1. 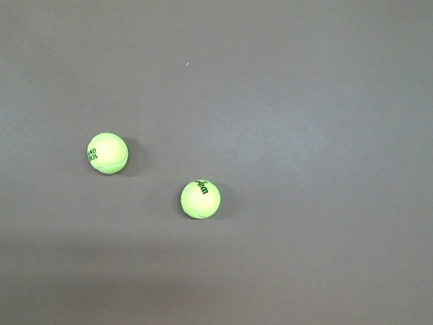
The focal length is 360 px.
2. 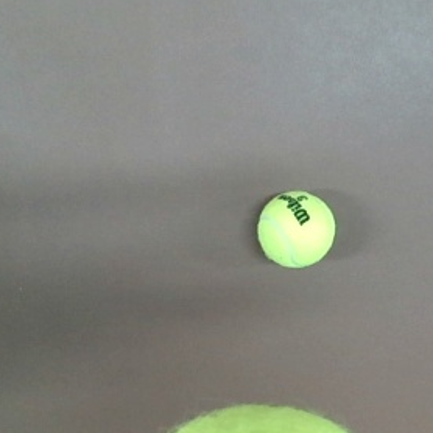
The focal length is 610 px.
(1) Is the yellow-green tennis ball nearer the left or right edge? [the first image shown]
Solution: Left.
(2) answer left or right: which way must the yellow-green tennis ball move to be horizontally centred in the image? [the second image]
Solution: Left.
